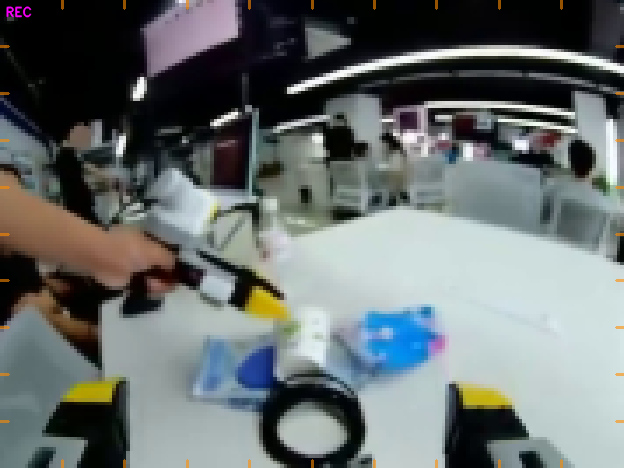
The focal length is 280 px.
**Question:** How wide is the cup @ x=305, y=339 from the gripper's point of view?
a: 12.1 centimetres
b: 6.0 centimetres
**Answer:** b

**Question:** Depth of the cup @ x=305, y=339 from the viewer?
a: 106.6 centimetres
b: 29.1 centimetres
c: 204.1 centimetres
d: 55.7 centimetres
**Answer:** b

